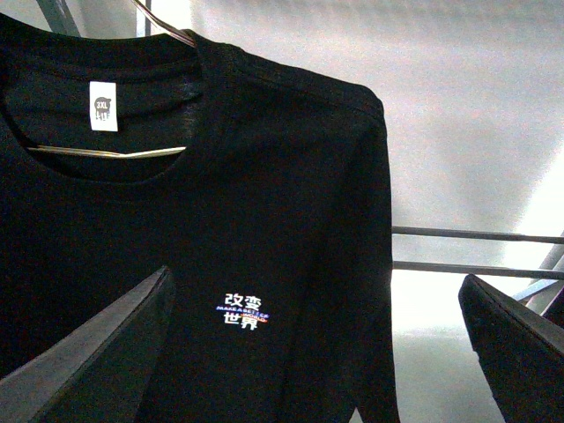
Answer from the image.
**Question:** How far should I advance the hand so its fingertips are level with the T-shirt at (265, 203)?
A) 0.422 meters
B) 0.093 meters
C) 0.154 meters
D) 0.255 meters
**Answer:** C

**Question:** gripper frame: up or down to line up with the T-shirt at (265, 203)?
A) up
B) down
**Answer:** B

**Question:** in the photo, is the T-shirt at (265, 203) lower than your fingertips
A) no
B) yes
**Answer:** A

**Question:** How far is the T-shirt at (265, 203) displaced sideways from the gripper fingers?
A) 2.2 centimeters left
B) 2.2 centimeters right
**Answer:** A

